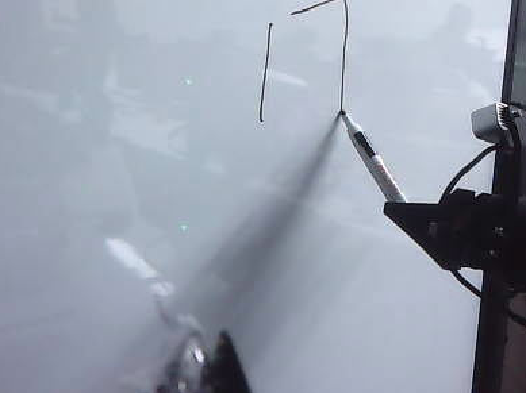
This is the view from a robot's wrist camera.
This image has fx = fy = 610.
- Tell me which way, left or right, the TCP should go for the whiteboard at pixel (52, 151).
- left
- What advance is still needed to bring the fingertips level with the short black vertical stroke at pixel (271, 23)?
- about 16.6 in
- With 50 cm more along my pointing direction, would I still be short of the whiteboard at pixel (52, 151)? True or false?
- false
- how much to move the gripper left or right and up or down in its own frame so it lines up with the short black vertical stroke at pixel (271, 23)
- right: 0.4 in, down: 4.2 in
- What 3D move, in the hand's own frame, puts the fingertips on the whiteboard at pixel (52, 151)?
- left: 5.6 in, down: 6.0 in, forward: 11.5 in
